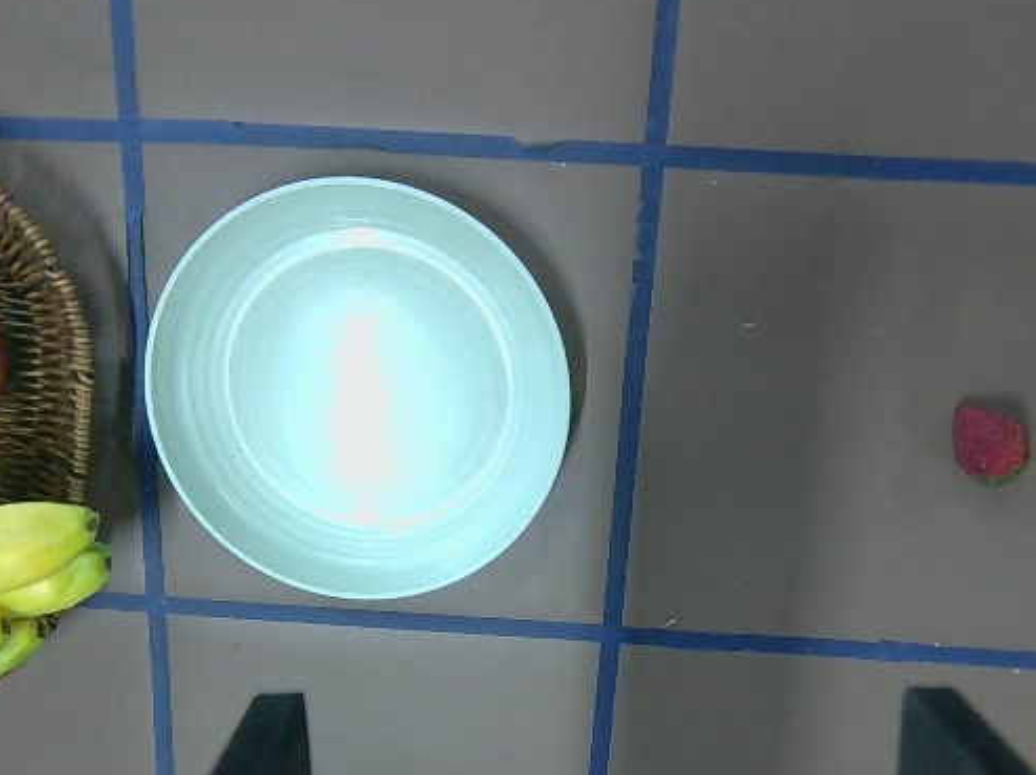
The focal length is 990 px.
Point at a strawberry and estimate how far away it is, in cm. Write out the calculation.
Position in the image: (988, 437)
Endpoints: (983, 484), (995, 412)
Size in the image = √((995 - 983)² + (484 - 412)²) = 73 px
Physical size ≈ 3.4 cm
Depth = focal length × physical size / size in the image = 990 × 3.4 / 73 = 46.1 cm
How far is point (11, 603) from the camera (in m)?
0.433
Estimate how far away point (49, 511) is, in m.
0.410
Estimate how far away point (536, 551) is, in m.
0.500
